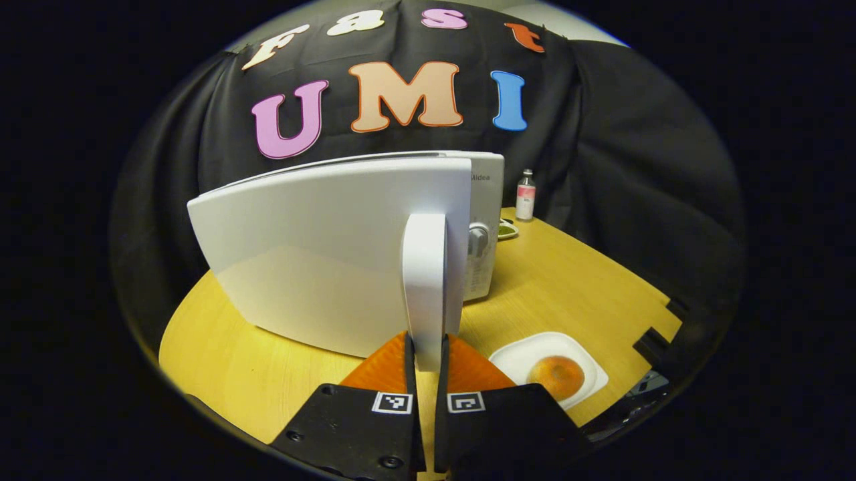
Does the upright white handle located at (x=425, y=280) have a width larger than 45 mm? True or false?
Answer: False.
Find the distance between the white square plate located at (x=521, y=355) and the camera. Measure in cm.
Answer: 22.4 cm.
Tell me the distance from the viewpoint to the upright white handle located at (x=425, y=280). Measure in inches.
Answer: 3.8 in.
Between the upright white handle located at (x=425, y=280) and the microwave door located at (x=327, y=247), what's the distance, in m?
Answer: 0.075 m.
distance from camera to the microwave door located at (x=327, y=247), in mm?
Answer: 130 mm.
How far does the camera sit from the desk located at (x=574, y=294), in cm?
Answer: 31.5 cm.
